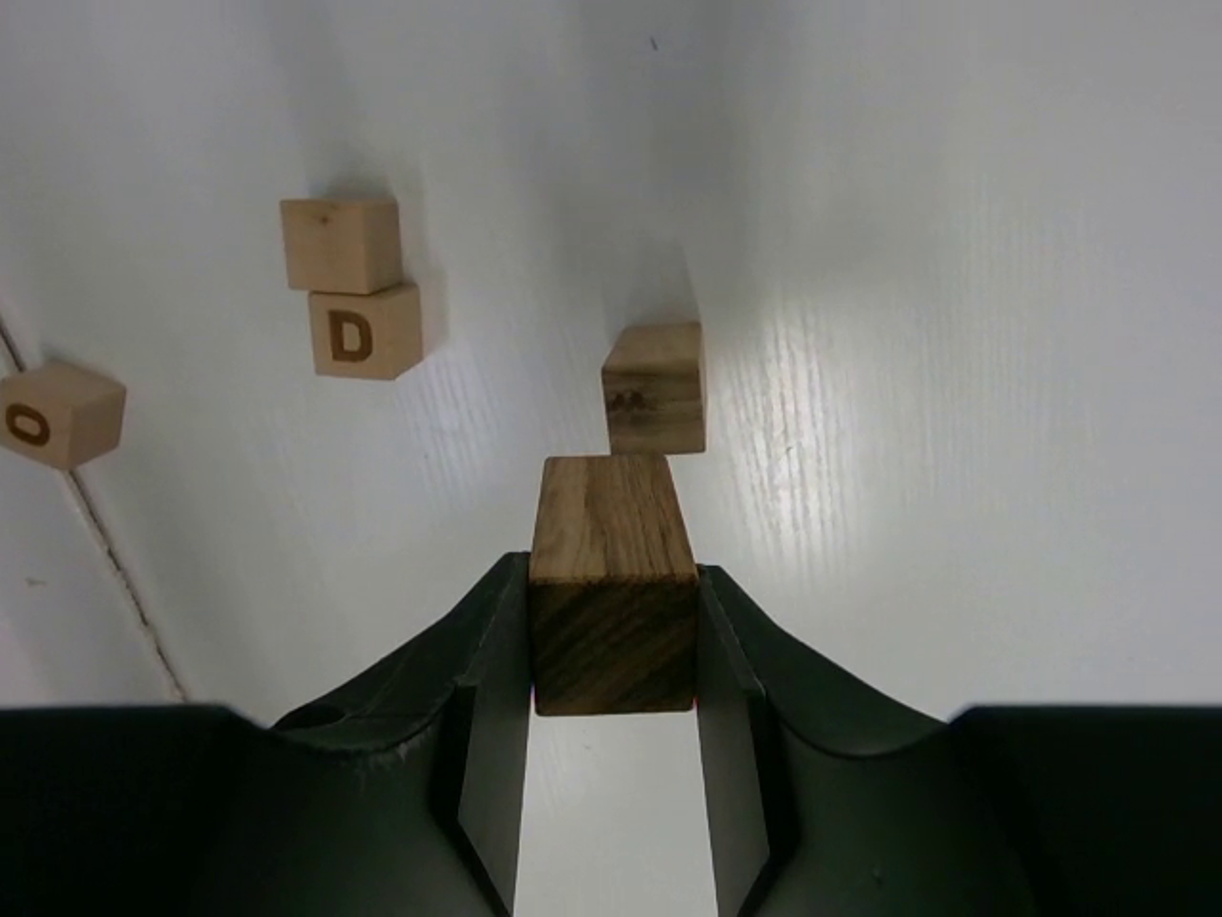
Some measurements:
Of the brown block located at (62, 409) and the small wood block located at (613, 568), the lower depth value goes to the small wood block.
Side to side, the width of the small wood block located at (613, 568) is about 1.1 inches.
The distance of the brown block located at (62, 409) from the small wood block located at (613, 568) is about 10.7 inches.
